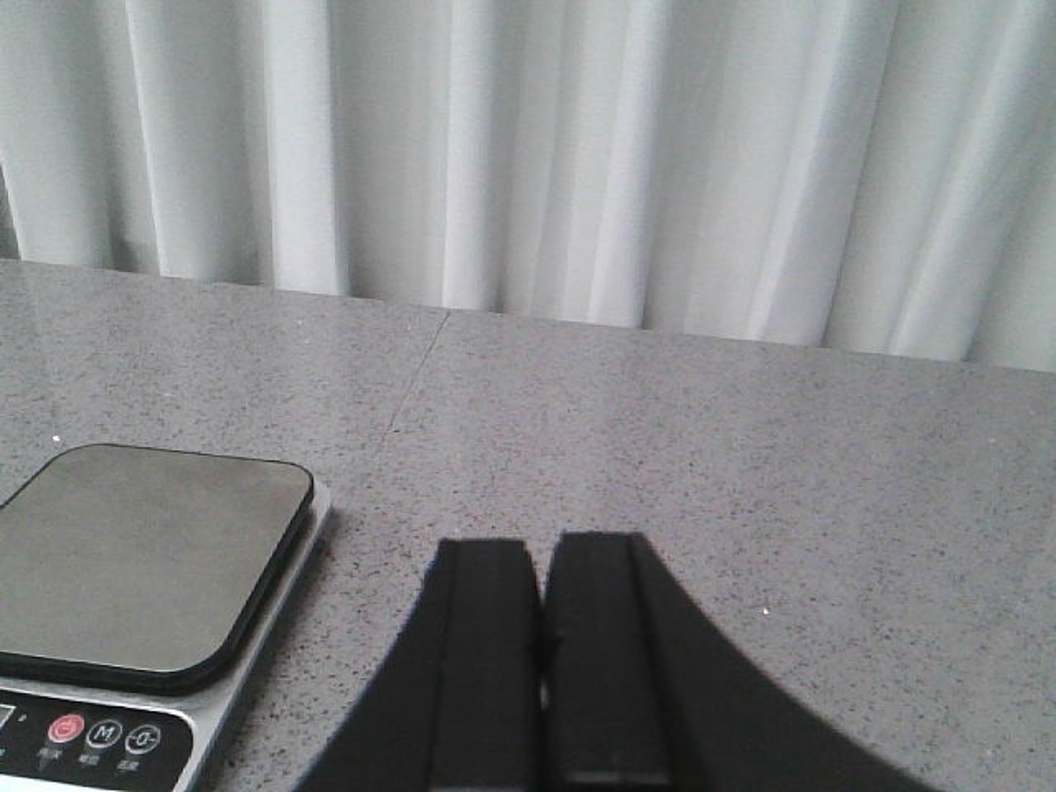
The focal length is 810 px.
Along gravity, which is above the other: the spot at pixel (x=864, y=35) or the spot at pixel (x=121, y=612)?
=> The spot at pixel (x=864, y=35)
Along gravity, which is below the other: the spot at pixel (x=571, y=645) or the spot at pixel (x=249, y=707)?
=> The spot at pixel (x=249, y=707)
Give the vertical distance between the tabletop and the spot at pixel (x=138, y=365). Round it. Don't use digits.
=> Zero centimetres
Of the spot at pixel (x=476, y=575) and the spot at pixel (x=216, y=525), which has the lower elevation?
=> The spot at pixel (x=216, y=525)
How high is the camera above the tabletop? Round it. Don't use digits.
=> Twenty-nine centimetres
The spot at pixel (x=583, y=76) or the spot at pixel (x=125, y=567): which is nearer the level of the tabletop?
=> The spot at pixel (x=125, y=567)
